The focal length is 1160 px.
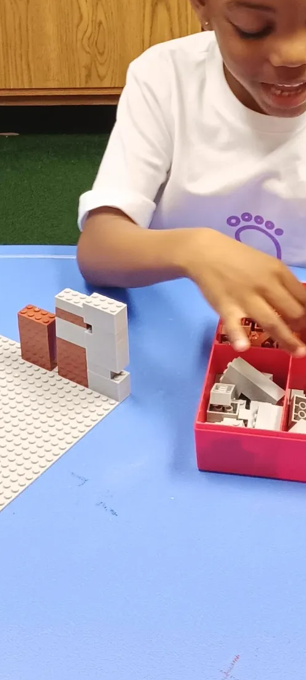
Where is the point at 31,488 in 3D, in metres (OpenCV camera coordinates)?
(-0.09, 0.11, 0.87)

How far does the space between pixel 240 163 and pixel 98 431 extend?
36cm

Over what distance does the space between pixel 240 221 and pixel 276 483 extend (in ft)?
1.23

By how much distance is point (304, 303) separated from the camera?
0.89m

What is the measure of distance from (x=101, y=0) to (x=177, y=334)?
1.50 m

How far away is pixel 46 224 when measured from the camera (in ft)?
7.60

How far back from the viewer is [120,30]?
2389 millimetres

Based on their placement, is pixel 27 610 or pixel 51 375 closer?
pixel 27 610

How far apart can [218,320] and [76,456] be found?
195 millimetres

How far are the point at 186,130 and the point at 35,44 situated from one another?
52.8 inches

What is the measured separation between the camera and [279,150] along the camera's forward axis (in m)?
1.13

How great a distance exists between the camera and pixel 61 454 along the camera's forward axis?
897 mm

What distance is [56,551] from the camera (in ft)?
2.67

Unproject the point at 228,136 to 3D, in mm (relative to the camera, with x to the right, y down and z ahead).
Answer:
(75, -202, 1142)

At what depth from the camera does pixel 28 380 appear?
38.4 inches

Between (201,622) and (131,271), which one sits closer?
(201,622)

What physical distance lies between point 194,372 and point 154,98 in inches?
13.1

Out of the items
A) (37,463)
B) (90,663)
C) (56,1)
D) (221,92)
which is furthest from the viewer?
(56,1)

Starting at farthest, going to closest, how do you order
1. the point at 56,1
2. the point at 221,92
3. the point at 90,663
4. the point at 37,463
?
the point at 56,1, the point at 221,92, the point at 37,463, the point at 90,663

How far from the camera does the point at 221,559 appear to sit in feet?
2.63

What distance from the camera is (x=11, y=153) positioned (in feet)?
8.47

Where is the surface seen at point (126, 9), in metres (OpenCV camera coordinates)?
(-0.06, -0.68, 2.36)

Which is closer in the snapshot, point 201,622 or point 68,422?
point 201,622
